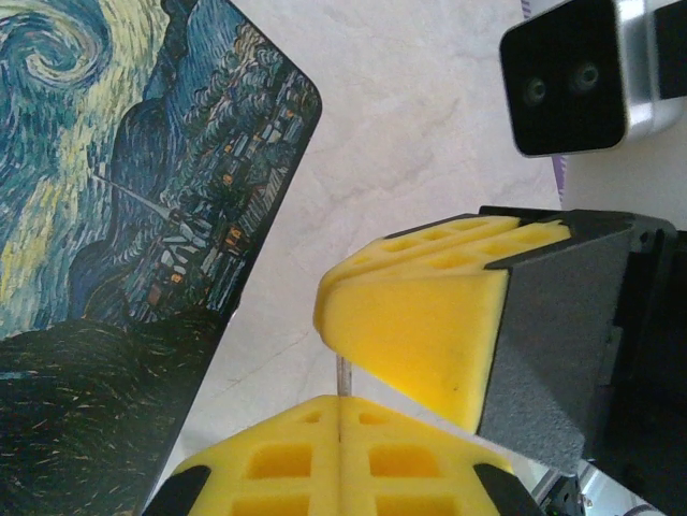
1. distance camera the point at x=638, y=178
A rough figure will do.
5 inches
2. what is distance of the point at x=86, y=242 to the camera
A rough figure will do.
6 inches
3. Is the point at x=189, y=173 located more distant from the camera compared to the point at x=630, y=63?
yes
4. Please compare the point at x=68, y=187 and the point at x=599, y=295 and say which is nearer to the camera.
the point at x=599, y=295
